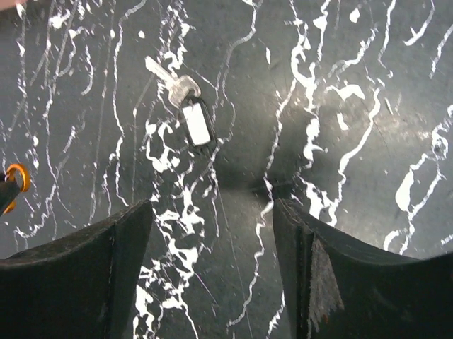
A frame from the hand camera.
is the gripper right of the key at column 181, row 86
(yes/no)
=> yes
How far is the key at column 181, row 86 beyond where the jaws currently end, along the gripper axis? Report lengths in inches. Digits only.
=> 4.2
